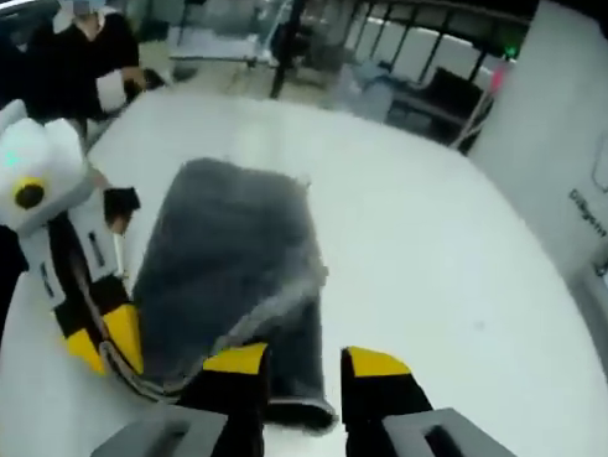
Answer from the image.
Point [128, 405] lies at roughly 14.1 centimeters from the camera.
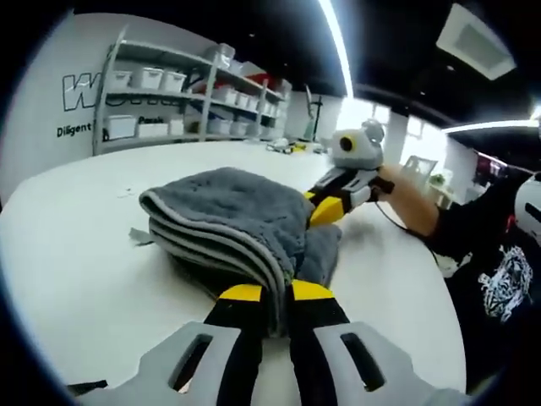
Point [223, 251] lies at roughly 11.2 centimeters from the camera.
